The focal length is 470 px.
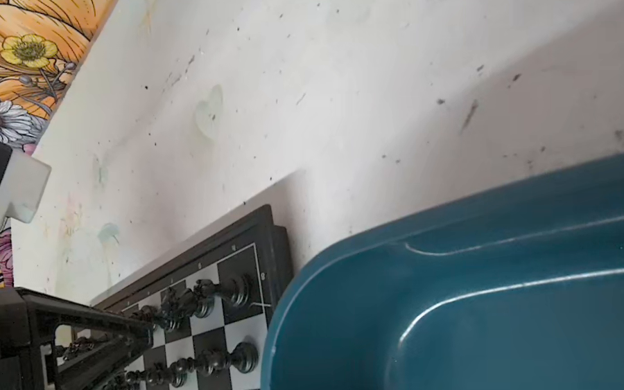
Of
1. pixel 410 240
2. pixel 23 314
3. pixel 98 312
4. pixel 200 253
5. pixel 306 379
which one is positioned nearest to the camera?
pixel 410 240

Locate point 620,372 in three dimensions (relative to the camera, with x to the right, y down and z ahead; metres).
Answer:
(0.091, 0.051, 0.150)

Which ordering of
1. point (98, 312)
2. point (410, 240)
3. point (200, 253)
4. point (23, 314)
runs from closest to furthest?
point (410, 240) < point (23, 314) < point (98, 312) < point (200, 253)

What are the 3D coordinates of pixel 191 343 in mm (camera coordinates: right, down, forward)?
(-78, 90, 280)

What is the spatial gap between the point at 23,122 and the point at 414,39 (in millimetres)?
639

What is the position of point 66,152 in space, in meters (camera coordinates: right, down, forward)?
(-0.300, -0.049, 0.543)

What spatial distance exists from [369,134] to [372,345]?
9.2 centimetres

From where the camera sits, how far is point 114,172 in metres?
0.434

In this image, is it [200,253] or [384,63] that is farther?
[200,253]

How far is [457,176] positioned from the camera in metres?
0.200

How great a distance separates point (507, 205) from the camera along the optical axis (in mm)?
118

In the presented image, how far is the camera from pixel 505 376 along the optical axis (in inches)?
6.71

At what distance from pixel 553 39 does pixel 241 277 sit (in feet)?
0.517

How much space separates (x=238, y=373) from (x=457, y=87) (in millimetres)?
165

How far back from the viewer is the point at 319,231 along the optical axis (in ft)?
0.804

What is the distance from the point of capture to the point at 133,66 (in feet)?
1.389

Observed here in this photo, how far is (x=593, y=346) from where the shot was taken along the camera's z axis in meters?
0.156

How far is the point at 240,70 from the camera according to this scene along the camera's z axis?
12.12 inches

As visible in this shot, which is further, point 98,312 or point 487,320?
point 98,312

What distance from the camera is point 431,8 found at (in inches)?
8.68

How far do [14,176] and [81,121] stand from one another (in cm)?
31.1

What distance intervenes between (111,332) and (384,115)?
19.3 cm

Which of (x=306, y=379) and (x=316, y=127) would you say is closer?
(x=306, y=379)
